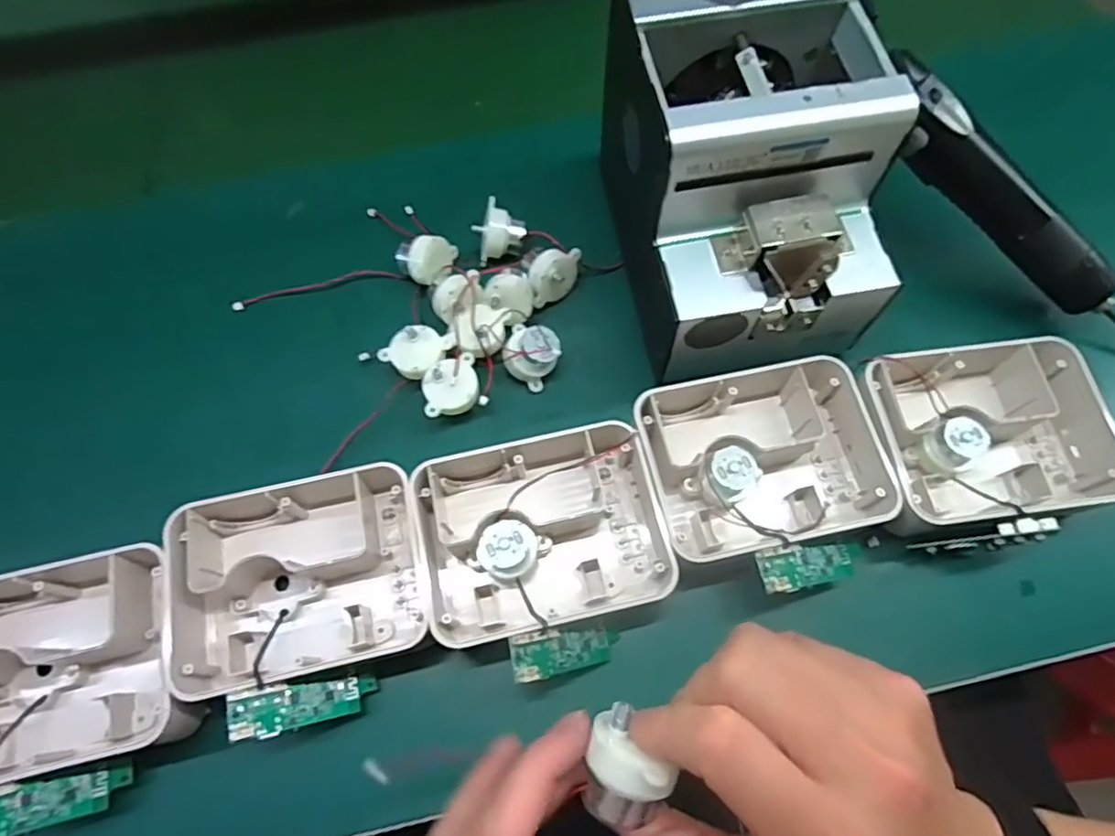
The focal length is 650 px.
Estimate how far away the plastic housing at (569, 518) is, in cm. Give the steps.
Opposite edges: (427, 558), (658, 504)
True span ≈ 13.0 cm
Apparent span = √((658 − 427)² + (558 − 504)²) = 237 px
Distance from the camera = focal length × true span / apparent span = 650 × 13.0 / 237 = 35.7 cm
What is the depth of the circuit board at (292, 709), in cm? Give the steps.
Opposite edges: (226, 713), (377, 689)
True span ≈ 7.7 cm
Apparent span = √((377 − 226)² + (713 − 689)²) = 153 px
Distance from the camera = focal length × true span / apparent span = 650 × 7.7 / 153 = 32.7 cm
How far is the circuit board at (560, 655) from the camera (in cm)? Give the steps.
Opposite edges: (510, 663), (612, 641)
True span ≈ 5.3 cm
Apparent span = √((612 − 510)² + (663 − 641)²) = 104 px
Distance from the camera = focal length × true span / apparent span = 650 × 5.3 / 104 = 33.1 cm
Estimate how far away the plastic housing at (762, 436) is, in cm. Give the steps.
Opposite edges: (653, 481), (875, 430)
True span ≈ 13.0 cm
Apparent span = √((875 − 653)² + (481 − 430)²) = 228 px
Distance from the camera = focal length × true span / apparent span = 650 × 13.0 / 228 = 37.1 cm
